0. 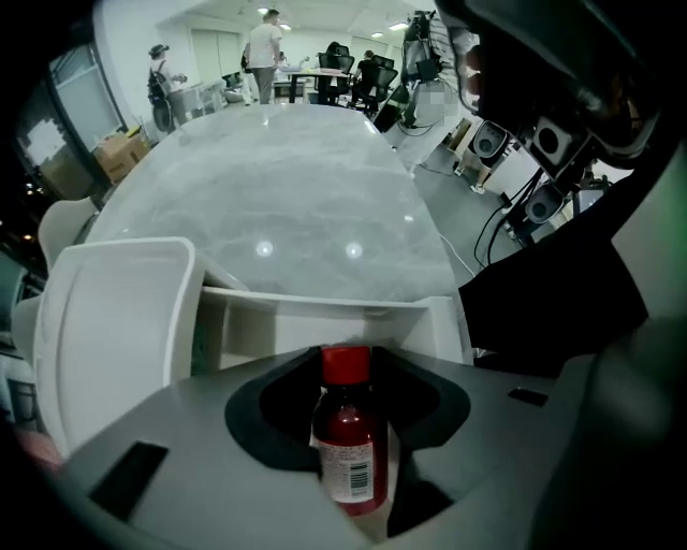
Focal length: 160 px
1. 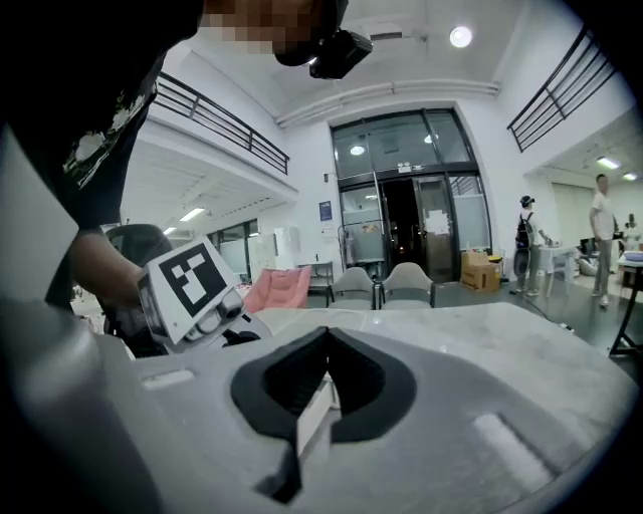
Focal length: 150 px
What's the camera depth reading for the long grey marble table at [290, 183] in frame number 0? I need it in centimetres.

about 21.1 cm

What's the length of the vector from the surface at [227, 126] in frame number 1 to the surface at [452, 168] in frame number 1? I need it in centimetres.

about 494.3 cm

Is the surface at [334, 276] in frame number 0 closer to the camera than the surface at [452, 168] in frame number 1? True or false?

true

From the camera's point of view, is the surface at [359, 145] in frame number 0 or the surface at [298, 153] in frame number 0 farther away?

the surface at [359, 145] in frame number 0

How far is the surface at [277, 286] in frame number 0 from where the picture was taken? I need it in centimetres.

about 15.1 cm

